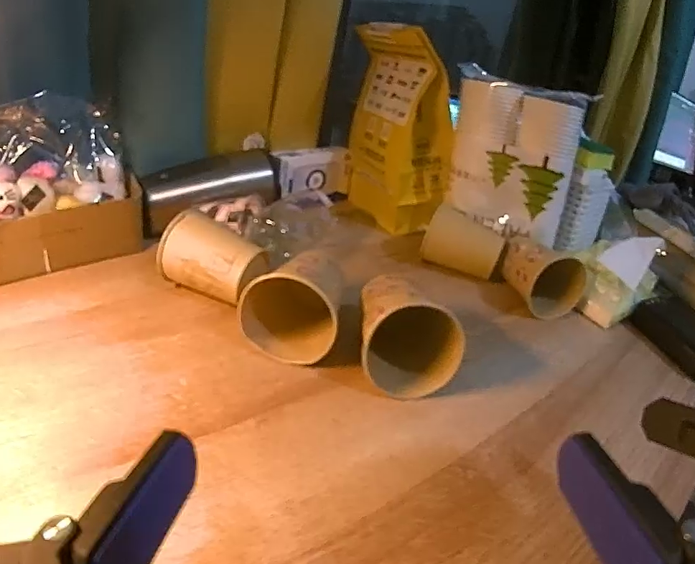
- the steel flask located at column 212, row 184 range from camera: 0.473 m
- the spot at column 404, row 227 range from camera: 0.556 m
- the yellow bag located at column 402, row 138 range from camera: 0.507 m
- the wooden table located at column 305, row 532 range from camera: 0.205 m
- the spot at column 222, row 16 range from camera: 0.410 m
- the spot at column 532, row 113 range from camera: 0.429 m
